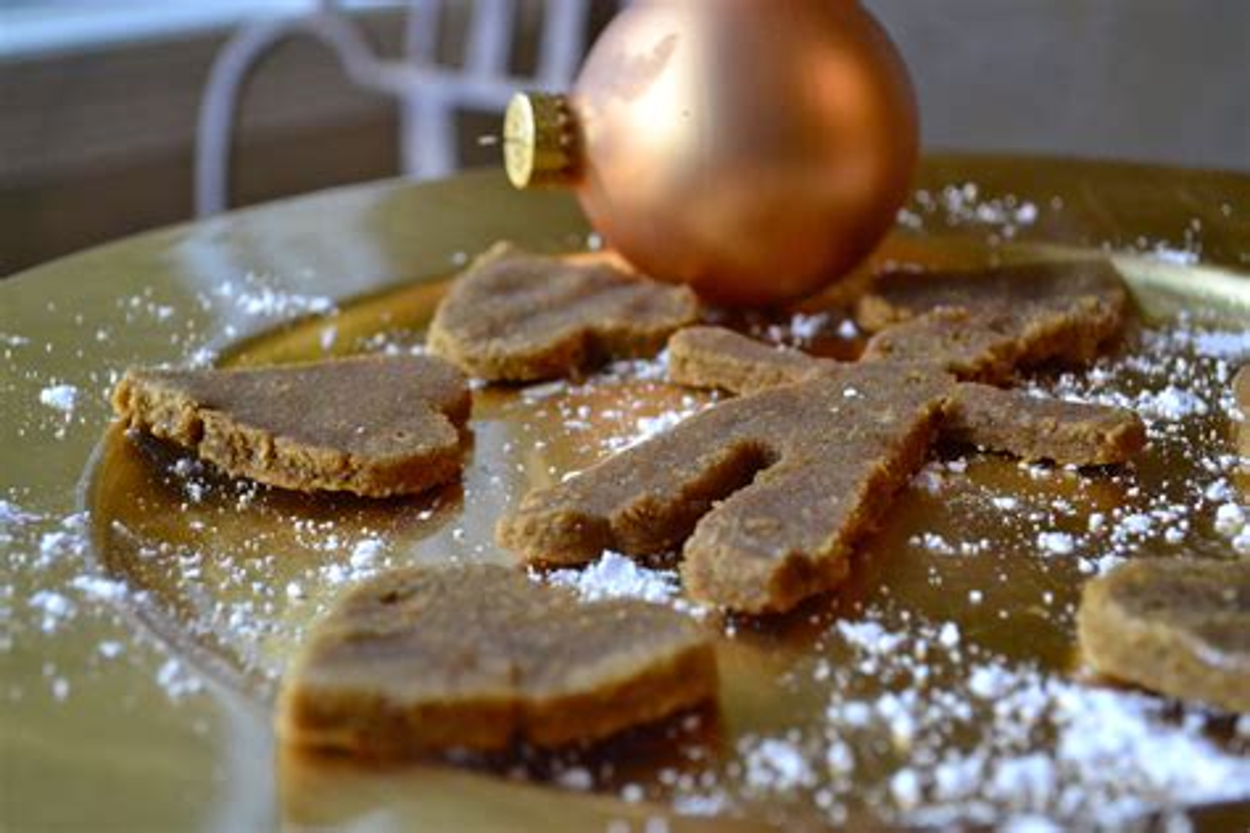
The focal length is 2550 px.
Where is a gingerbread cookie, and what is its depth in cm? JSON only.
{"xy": [958, 423], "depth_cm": 41.4}
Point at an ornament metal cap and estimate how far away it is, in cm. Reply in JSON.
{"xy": [539, 141], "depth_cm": 46.0}
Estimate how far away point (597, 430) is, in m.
0.428
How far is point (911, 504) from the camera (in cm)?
39.7
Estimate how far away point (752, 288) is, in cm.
46.1
